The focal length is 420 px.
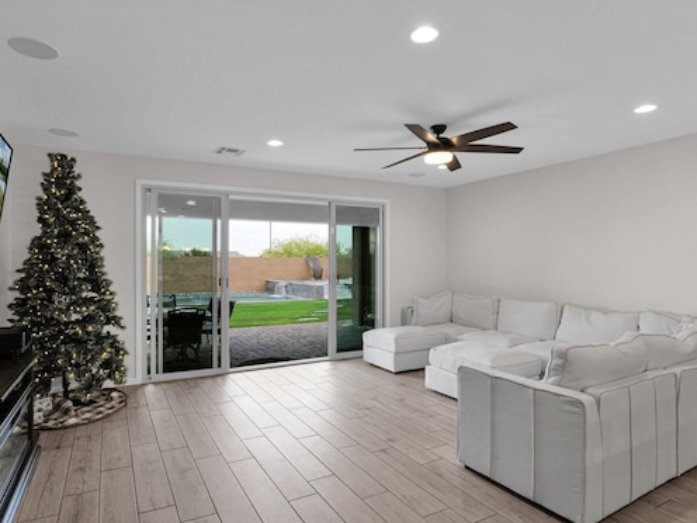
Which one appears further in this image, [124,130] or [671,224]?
[671,224]

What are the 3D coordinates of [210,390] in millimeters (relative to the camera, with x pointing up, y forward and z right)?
(-1449, 4661, -1568)

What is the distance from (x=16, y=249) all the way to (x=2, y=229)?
29cm

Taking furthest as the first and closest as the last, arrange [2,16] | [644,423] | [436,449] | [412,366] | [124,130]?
[412,366]
[124,130]
[436,449]
[644,423]
[2,16]

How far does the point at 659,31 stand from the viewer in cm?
245

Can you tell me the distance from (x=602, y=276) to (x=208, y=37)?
502cm

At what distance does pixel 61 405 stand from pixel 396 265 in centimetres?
476

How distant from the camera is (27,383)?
9.46 ft

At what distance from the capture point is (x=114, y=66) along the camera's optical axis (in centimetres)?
266

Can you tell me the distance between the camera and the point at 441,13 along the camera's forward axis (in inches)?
86.3

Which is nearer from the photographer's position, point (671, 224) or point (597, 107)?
point (597, 107)

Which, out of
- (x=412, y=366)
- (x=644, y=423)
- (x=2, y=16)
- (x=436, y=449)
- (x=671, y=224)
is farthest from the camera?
(x=412, y=366)

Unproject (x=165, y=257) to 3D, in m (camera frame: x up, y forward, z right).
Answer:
(0.04, 5.03, -2.25)

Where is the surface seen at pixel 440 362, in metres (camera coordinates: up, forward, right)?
(-1.08, 4.61, 0.98)

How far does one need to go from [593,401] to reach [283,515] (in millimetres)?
1821

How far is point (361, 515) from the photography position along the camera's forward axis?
7.90 feet

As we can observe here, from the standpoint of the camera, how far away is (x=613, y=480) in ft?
7.90

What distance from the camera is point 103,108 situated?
3.36m

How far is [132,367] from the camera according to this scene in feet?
15.8

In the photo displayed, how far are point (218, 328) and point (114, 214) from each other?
1.84 metres

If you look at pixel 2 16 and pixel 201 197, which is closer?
pixel 2 16

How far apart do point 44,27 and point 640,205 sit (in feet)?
18.4

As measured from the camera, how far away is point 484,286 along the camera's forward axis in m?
6.74
